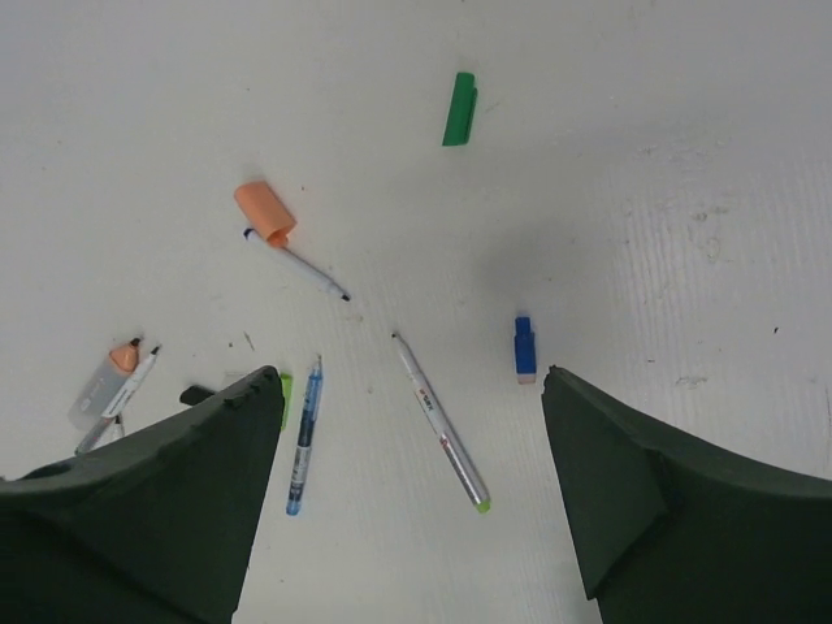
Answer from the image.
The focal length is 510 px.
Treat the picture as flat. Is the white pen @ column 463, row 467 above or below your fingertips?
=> below
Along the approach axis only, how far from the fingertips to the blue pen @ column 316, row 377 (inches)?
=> 4.3 inches
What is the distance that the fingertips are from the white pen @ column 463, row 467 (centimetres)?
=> 20.6 centimetres
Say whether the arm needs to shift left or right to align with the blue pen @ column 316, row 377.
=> left
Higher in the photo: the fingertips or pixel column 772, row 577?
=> the fingertips
